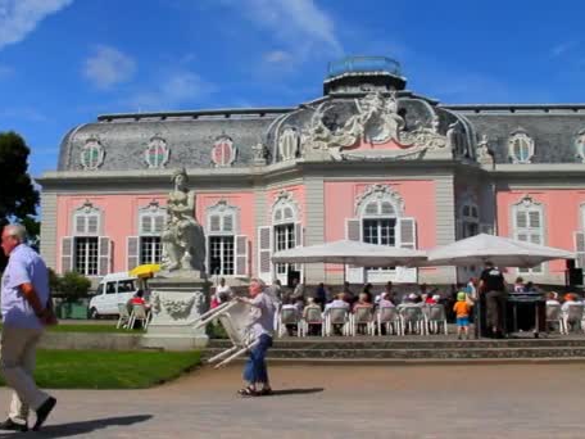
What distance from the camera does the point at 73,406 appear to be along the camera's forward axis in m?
7.17

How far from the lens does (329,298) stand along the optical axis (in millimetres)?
24725

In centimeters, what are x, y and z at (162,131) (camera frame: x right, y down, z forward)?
(-616, -416, 3562)

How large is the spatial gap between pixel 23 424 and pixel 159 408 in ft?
5.18

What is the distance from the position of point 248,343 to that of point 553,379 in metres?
4.29

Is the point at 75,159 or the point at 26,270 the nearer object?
the point at 26,270

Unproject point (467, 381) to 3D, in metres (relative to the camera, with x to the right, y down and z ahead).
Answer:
(2.32, 2.16, 10.17)

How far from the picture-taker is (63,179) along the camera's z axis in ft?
113

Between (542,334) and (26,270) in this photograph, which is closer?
(26,270)

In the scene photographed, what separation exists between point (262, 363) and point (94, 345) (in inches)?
269

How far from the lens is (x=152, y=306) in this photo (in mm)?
14829

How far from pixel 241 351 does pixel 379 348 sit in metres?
3.09

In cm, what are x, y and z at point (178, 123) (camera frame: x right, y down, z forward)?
(-543, -457, 3603)

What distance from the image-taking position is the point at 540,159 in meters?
34.1

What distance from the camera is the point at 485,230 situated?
32.1 metres

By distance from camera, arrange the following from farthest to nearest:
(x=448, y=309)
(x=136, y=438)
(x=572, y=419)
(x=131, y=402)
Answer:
(x=448, y=309) → (x=131, y=402) → (x=572, y=419) → (x=136, y=438)

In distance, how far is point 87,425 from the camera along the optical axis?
5.94 m

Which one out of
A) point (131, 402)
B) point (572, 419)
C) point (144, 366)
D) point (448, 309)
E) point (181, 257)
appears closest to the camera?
point (572, 419)

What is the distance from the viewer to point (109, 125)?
119 ft

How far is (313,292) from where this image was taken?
26.2 meters

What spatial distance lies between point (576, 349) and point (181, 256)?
7429 mm

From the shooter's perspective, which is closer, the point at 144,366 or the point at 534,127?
the point at 144,366

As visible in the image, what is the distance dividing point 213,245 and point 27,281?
2824cm
